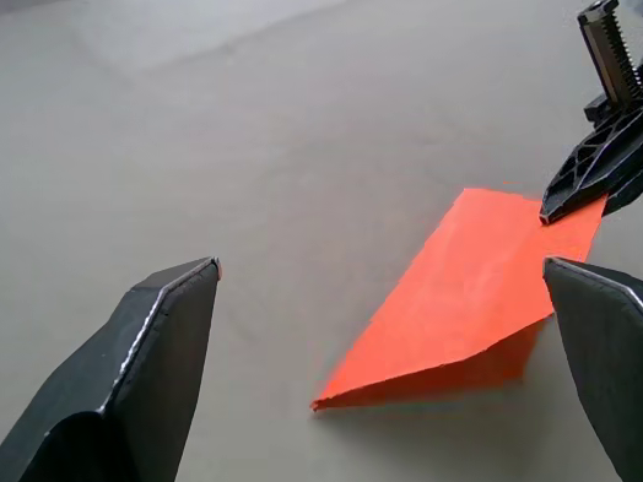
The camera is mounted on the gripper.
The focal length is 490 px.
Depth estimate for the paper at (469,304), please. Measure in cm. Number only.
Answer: 19.7
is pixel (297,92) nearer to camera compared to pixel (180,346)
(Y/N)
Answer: N
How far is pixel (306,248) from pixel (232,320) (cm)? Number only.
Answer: 4.9
